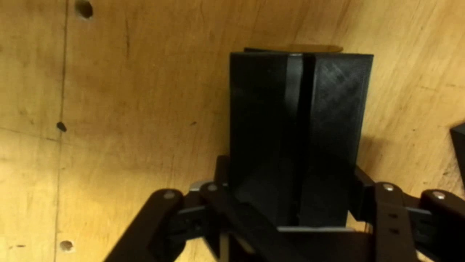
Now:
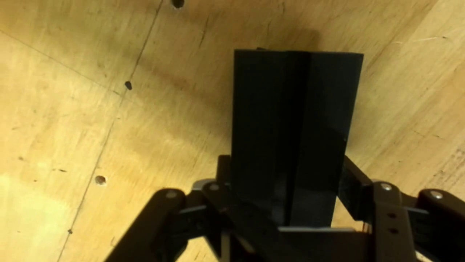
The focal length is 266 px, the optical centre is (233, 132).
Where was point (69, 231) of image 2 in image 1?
out of view
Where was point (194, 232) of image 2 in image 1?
on the gripper
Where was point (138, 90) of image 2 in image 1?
[75, 129]
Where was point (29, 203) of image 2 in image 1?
out of view
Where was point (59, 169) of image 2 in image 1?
[17, 245]
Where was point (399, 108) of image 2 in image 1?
[394, 64]
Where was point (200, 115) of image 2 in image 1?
[155, 139]
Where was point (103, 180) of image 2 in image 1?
[70, 245]
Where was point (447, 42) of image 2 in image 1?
out of view
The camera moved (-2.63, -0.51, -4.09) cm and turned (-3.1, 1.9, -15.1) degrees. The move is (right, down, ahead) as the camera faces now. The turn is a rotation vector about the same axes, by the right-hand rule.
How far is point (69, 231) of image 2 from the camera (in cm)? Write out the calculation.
Match in image 1: out of view, so can't triangulate
Depth ≈ 25.4 cm
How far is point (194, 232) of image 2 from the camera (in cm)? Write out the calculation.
Match in image 1: it moves with the camera, so can't triangulate
Depth ≈ 11.7 cm
